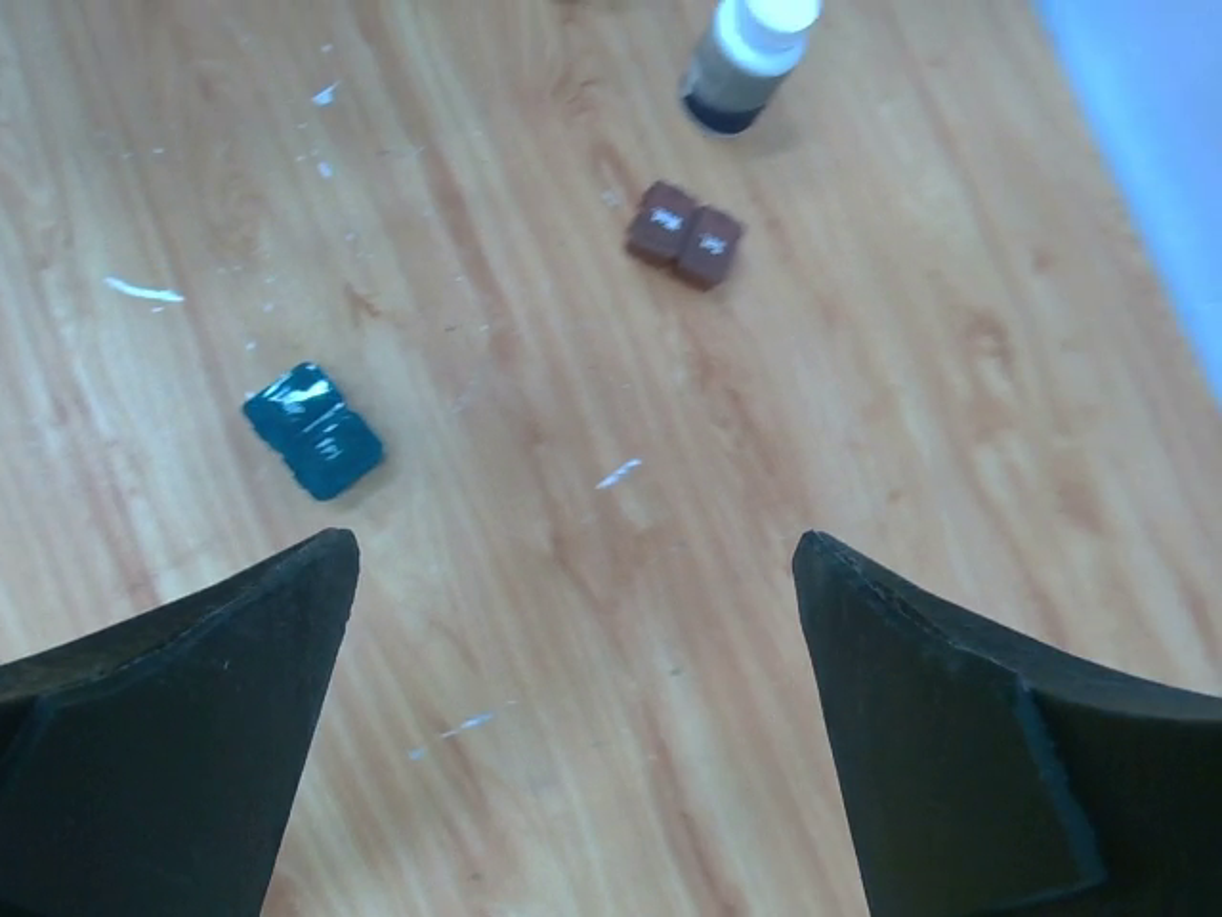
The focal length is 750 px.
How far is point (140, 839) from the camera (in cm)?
8.2
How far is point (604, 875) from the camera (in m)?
0.365
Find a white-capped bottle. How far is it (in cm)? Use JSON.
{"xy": [753, 46], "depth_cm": 37.2}
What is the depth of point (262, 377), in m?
0.362
